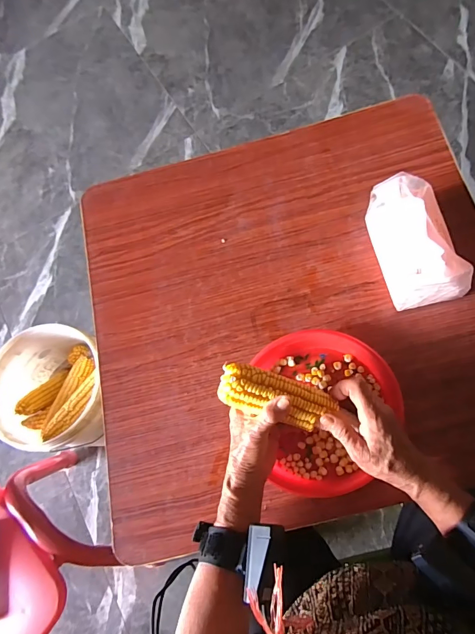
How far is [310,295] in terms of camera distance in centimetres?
55.0

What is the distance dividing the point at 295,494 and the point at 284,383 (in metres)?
0.144

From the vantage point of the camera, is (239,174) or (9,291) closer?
(239,174)

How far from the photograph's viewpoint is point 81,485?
94.5 cm

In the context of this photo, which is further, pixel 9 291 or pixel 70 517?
pixel 9 291

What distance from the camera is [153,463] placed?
0.492 metres

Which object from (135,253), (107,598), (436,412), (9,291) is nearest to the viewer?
(436,412)

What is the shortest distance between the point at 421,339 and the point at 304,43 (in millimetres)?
1370

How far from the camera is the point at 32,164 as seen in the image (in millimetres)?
1399

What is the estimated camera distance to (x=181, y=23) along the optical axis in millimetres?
1598

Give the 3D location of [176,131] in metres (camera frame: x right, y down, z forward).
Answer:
(-0.190, -0.602, 1.376)

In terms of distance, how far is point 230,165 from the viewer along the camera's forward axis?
2.140 feet

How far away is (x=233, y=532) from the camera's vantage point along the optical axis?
371 millimetres

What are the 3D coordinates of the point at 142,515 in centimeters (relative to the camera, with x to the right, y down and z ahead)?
(-11.7, 25.0, 46.7)

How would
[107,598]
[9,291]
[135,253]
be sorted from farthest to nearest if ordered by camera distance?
[9,291] > [107,598] > [135,253]

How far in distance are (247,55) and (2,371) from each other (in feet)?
4.323

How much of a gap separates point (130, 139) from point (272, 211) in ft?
3.181

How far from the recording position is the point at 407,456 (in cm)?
37.0

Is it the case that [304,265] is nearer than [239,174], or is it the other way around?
[304,265]

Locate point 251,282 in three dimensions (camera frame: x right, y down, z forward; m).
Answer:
(0.024, -0.047, 0.576)

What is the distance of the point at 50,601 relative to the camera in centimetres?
61.8

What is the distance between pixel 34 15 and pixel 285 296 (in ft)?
6.195

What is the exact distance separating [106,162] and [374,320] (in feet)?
3.813
